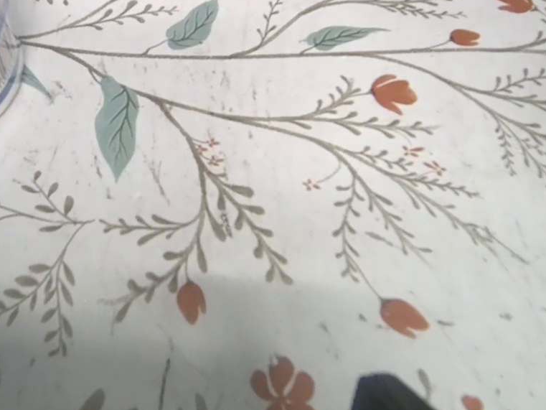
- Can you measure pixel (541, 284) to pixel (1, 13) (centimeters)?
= 17
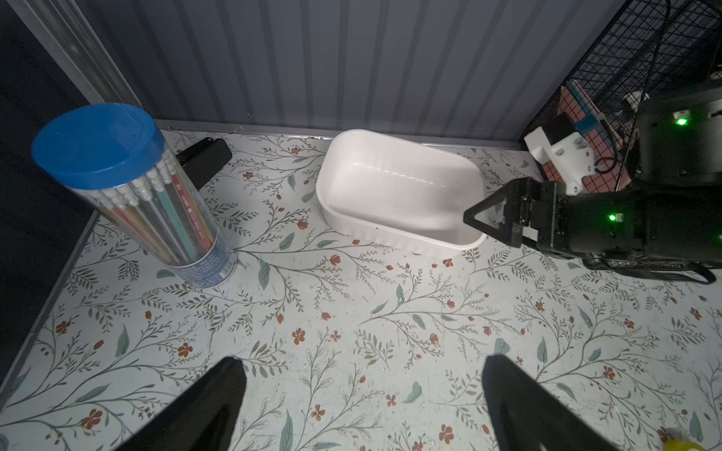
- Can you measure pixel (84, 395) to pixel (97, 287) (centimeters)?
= 11
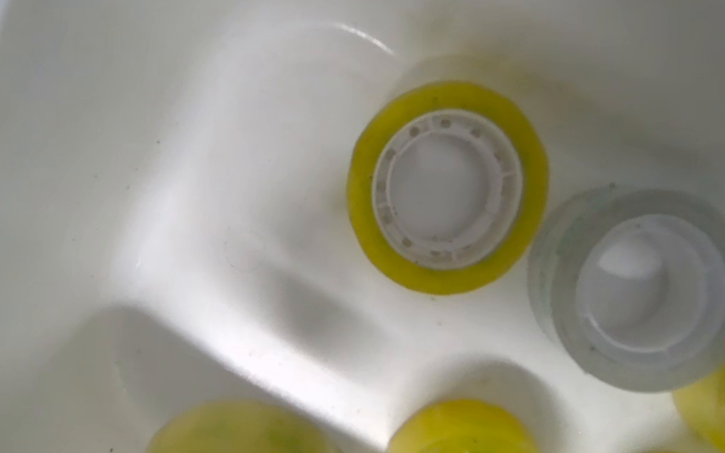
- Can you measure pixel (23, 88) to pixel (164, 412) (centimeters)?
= 10
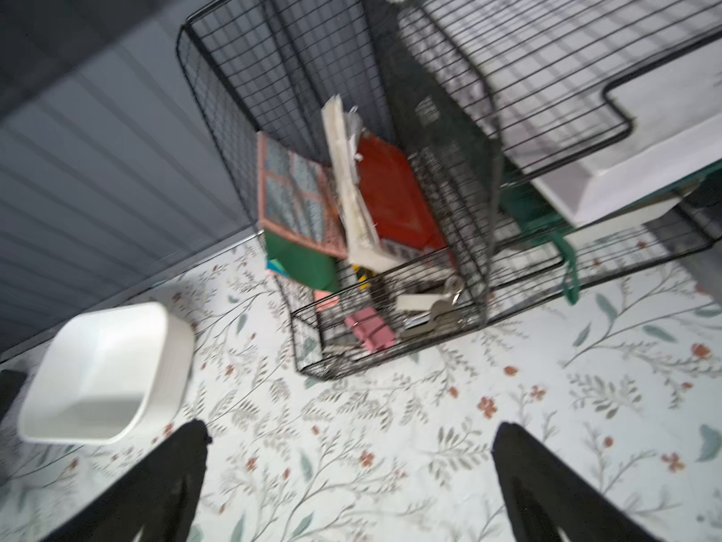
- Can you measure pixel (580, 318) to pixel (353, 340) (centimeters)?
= 23
